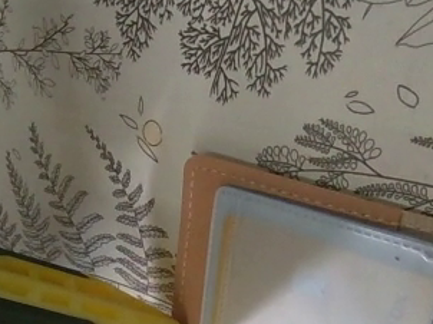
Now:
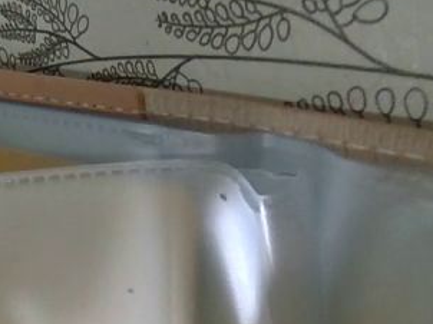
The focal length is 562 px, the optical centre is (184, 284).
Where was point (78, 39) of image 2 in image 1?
[367, 160]
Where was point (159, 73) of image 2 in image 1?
[430, 196]
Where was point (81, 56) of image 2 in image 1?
[366, 171]
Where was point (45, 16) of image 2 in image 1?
[343, 140]
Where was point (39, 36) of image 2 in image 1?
[333, 150]
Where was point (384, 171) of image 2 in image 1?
out of view
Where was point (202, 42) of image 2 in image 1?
out of view
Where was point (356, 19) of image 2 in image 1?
out of view
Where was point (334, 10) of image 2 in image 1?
out of view
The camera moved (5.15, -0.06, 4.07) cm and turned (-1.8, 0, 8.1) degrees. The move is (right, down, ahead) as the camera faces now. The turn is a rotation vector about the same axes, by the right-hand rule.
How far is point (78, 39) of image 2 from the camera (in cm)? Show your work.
Match in image 1: (367, 160)
Lens distortion: small
Corrected for the turn = (367, 160) rotated by (1.8, 0, -8.1) degrees = (348, 117)
Shift in x = 348 - 78 = 270 px
Pixels from centre = 348 - 184 = 164 px
Depth = (focal length * move right - pixels from centre * move ahead) / shift = (562 * 5.15 - 164 * 4.07) / 270 = (2894.3 - 667.48) / 270 = 2226.82 / 270 = 8.2 cm
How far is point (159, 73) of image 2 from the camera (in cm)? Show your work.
Match in image 1: (430, 196)
Lens distortion: small
Corrected for the turn = (430, 196) rotated by (1.8, 0, -8.1) degrees = (415, 144)
Shift in x = 415 - 159 = 256 px
Pixels from centre = 415 - 184 = 231 px
Depth = (focal length * move right - pixels from centre * move ahead) / shift = (562 * 5.15 - 231 * 4.07) / 256 = (2894.3 - 940.17) / 256 = 1954.13 / 256 = 7.6 cm
